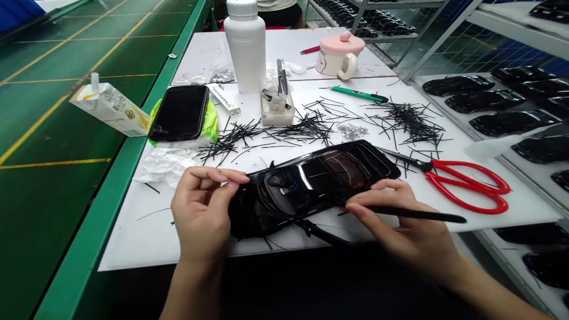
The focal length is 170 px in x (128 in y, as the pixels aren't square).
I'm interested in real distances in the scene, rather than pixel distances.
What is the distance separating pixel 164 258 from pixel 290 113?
321 mm

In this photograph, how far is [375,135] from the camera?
1.061ft

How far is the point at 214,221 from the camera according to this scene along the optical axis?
0.493 ft

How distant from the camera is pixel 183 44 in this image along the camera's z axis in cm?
52.0

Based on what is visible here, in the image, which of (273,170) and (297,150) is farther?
(297,150)

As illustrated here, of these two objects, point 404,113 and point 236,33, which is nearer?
point 236,33

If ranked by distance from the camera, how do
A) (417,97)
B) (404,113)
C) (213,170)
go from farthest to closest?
(417,97) > (404,113) > (213,170)

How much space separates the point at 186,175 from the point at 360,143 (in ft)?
0.760

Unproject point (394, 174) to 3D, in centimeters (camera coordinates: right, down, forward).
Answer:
(14.1, 2.3, 23.1)

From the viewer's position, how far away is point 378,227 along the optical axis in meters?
0.170

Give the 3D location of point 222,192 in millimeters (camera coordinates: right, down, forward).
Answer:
(-58, 39, 160)

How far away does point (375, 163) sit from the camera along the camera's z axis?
0.773 feet

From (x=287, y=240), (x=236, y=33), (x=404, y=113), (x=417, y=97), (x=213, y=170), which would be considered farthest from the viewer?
(x=417, y=97)

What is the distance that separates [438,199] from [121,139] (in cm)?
55.1

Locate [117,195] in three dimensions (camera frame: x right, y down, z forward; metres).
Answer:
(-0.256, 0.072, 0.252)

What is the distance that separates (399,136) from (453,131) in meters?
0.114

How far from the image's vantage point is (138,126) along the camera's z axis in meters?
0.286

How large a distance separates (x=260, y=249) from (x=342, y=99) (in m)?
0.392

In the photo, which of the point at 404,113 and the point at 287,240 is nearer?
the point at 287,240

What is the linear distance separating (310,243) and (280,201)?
0.261 ft

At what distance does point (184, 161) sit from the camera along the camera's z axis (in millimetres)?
229

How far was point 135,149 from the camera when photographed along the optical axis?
0.292 metres

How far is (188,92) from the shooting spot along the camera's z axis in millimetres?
316
